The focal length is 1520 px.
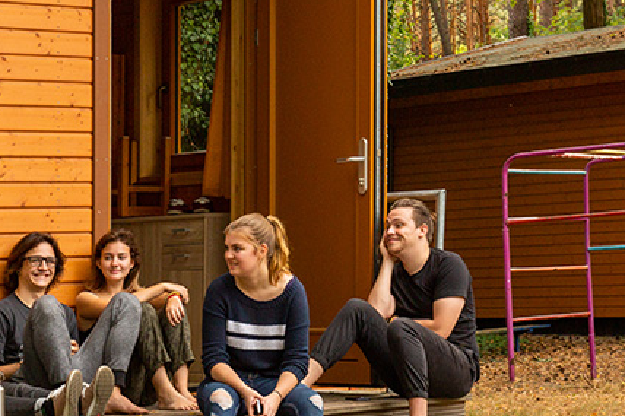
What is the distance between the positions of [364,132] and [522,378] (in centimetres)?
559

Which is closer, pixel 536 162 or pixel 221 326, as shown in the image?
pixel 221 326

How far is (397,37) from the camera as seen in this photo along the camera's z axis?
86.6ft

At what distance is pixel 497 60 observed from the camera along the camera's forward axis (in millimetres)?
17132

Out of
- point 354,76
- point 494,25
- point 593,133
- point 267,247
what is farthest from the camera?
point 494,25

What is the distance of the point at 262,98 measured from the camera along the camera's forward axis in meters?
8.31

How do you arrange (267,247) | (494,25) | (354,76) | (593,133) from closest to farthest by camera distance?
(267,247), (354,76), (593,133), (494,25)

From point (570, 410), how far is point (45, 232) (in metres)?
4.37

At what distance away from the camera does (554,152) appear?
12177 mm

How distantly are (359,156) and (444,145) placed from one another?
33.7 ft

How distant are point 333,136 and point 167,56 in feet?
8.81

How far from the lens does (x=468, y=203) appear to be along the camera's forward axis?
17.6 metres

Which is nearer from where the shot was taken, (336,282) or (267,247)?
(267,247)

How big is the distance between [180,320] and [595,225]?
398 inches

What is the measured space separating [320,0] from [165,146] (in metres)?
2.63

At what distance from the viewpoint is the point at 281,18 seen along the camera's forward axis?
8226mm

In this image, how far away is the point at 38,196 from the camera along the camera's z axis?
7366 millimetres

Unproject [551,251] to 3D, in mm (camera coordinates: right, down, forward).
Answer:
(2645, 488, 16919)

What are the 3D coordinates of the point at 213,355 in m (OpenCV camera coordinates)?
(-0.43, 0.64, 6.55)

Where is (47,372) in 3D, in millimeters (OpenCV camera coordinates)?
(-1179, 734, 6720)

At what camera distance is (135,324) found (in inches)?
271

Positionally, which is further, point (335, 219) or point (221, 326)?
point (335, 219)

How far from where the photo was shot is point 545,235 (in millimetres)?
16956
